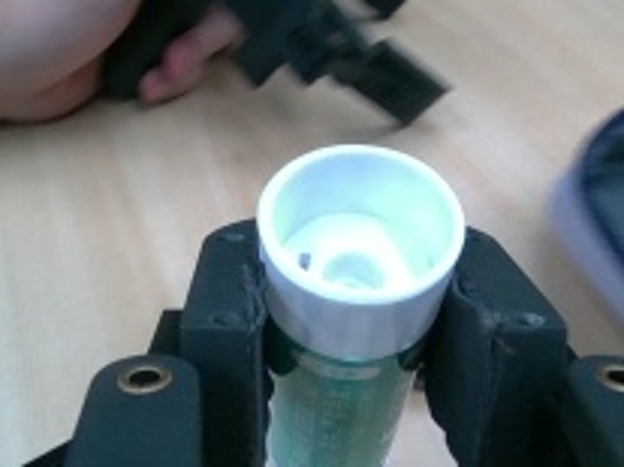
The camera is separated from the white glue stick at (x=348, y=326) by 8 centimeters.
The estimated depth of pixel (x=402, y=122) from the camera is 28 centimeters.
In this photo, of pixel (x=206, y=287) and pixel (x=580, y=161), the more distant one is pixel (x=580, y=161).
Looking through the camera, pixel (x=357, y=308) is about 8 centimeters away.
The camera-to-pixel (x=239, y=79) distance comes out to 31 centimeters.
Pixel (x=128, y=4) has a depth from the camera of 25 centimeters.
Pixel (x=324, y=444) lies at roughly 10 centimeters from the camera.
